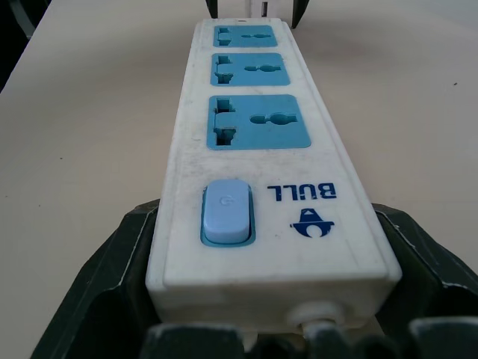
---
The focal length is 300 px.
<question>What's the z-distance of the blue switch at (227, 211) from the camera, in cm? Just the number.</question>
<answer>6.7</answer>
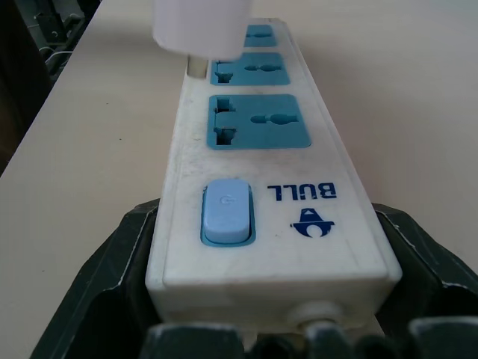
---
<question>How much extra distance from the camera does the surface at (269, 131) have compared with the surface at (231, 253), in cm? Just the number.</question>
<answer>2.7</answer>
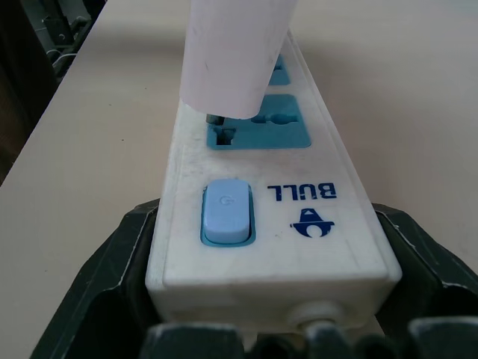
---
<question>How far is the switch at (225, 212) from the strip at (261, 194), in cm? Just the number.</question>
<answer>1.2</answer>
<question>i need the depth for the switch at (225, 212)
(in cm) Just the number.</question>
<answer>6.8</answer>
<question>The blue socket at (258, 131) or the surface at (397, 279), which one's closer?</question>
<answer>surface at (397, 279)</answer>
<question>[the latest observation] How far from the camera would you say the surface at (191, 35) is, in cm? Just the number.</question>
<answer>7.2</answer>
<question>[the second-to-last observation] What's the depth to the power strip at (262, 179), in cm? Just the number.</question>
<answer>7.6</answer>
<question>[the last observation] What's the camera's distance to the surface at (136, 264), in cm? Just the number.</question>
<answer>6.1</answer>
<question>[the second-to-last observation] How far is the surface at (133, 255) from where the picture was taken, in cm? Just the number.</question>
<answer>6.2</answer>
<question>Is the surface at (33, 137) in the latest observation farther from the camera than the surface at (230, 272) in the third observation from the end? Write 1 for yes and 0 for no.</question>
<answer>1</answer>
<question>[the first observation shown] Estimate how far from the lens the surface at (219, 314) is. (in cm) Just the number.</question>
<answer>6.6</answer>
